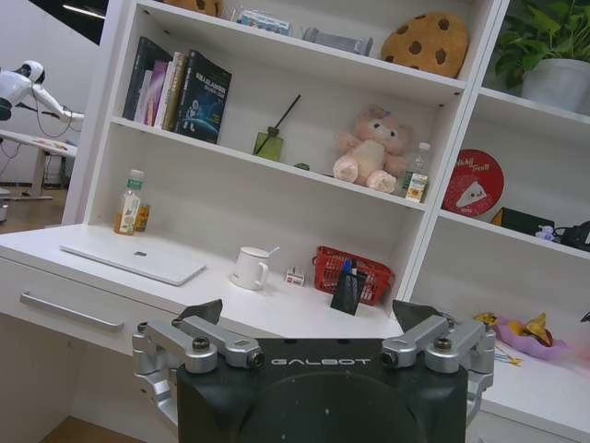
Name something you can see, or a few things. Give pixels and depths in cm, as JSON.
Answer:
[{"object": "red basket", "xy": [376, 285], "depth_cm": 109.9}, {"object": "dark holder", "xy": [347, 289], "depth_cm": 97.6}]

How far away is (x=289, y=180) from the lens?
1252mm

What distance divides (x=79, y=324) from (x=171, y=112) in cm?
64.6

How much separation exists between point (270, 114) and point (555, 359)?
1200 mm

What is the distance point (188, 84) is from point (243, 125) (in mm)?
240

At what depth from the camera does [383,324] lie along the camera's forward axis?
979 millimetres

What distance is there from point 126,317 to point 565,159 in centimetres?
136.8

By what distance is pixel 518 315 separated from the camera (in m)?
1.24

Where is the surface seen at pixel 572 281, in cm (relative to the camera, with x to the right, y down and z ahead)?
(95.5, 19.4, 121.0)

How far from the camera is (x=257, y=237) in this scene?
1.29 metres

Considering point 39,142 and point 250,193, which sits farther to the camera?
point 39,142

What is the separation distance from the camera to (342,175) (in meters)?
1.05

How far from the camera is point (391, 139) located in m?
1.13

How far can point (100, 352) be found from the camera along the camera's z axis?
4.014ft

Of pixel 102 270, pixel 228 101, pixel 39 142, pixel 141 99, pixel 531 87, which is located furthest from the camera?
pixel 39 142

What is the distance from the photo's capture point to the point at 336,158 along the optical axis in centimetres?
124.1

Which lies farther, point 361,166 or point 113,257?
point 361,166

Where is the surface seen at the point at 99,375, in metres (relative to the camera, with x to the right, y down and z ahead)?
(-0.714, 0.562, 1.337)
